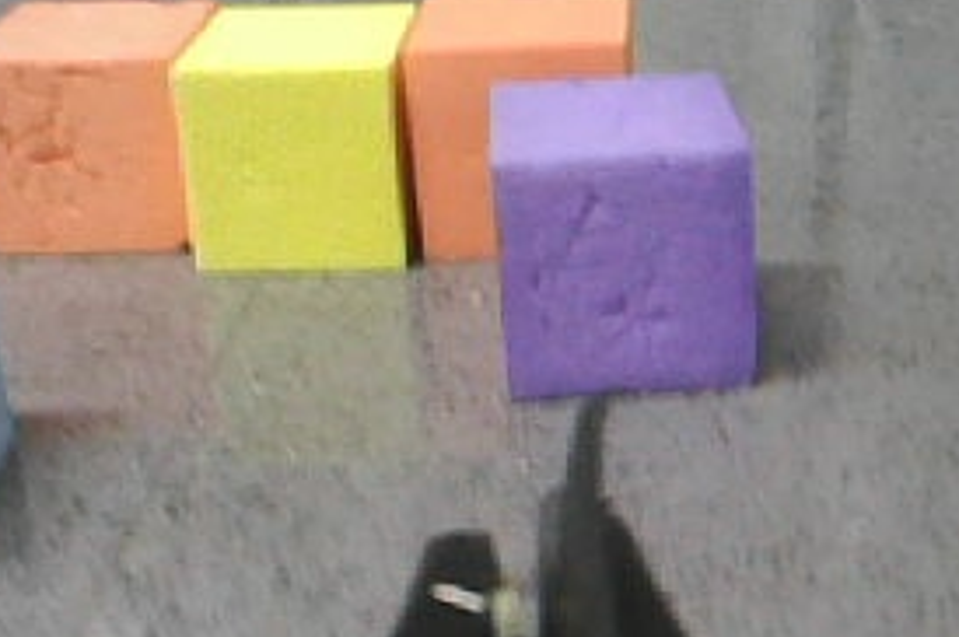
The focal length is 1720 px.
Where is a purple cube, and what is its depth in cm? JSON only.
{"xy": [624, 173], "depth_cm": 38.0}
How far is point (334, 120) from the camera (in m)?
0.463
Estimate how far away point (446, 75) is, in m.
0.461
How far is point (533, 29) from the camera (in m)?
0.469
